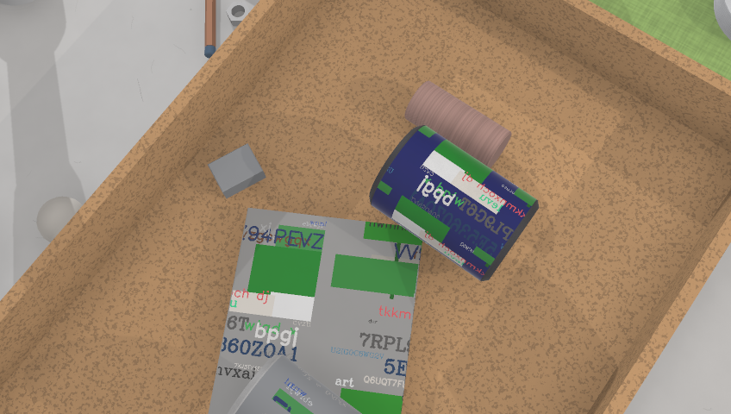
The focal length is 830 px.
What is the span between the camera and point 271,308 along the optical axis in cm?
64.4

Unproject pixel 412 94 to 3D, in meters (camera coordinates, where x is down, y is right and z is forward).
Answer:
(-0.097, 0.040, 0.717)

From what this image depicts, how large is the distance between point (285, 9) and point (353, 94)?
0.09 metres

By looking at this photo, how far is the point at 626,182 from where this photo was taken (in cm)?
68.2

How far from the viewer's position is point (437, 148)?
610mm

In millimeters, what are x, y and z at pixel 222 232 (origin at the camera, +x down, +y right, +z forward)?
(21, -118, 686)

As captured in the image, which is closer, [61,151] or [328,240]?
[328,240]

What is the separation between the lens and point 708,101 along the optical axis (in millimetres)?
646

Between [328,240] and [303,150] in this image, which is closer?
[328,240]

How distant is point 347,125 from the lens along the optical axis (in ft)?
2.33

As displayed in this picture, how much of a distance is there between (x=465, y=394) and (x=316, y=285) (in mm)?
141

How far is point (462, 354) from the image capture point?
0.64 metres

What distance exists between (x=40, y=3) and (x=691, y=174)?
596 millimetres

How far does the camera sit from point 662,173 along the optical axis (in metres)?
0.68

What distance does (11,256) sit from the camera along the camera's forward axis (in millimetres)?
692

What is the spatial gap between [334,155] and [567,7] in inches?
8.80

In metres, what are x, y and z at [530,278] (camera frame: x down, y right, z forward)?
(0.056, 0.131, 0.660)

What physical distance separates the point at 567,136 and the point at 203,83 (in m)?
0.30

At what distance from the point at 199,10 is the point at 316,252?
0.26 meters

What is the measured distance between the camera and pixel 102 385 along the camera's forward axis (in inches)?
25.62
